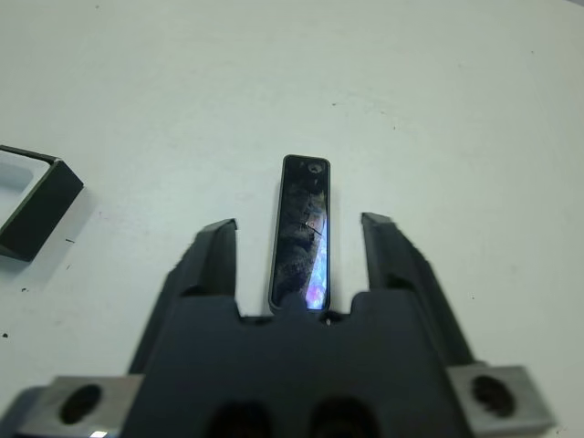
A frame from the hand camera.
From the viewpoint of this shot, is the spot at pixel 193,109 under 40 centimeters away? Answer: Yes
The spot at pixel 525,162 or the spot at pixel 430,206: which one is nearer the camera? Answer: That would be the spot at pixel 430,206.
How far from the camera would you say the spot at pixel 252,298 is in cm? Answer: That's 13.0 centimeters.
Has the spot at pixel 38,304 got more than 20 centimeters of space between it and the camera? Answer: No
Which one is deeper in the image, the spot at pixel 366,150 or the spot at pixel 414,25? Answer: The spot at pixel 414,25 is farther.
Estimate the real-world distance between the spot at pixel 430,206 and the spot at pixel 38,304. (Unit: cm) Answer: Estimated: 20.9 centimeters.
